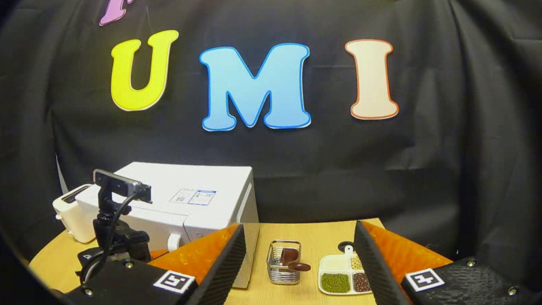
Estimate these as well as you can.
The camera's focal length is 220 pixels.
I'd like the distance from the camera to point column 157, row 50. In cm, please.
59.8cm

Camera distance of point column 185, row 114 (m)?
0.663m

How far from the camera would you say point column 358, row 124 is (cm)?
63.4cm

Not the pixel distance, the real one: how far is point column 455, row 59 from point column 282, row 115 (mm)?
660mm

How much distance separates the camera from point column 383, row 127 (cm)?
62.7cm

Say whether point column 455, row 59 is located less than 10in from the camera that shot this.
No

